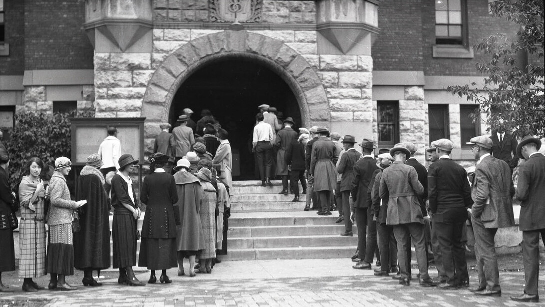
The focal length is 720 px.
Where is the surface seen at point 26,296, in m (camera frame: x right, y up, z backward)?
(-3.19, -1.85, -9.34)

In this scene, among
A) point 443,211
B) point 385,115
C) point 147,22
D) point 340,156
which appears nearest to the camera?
point 443,211

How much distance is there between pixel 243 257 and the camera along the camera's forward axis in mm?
12578

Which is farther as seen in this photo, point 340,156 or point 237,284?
point 340,156

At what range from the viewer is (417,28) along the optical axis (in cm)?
1950

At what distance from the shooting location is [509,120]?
33.9 feet

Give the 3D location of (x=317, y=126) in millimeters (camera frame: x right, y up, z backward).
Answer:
(1059, 632, -16875)

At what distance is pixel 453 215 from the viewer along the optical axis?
9.60 metres

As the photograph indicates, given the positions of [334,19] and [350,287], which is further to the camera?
[334,19]

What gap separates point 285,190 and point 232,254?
3949 mm

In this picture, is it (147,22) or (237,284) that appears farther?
(147,22)

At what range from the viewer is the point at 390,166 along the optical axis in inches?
404

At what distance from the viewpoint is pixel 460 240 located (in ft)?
31.8

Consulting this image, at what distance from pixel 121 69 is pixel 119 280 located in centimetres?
742

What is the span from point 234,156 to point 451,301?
1116 centimetres

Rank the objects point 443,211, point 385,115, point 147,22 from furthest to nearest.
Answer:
point 385,115, point 147,22, point 443,211

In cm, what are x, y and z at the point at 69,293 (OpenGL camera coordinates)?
(-268, -184, -952)

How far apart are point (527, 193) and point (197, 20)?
10.2m

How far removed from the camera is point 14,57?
730 inches

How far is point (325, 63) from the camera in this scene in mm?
17344

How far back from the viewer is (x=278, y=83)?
2131 cm

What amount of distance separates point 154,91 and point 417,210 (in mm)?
8627

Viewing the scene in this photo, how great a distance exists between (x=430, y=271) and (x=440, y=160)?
2553mm
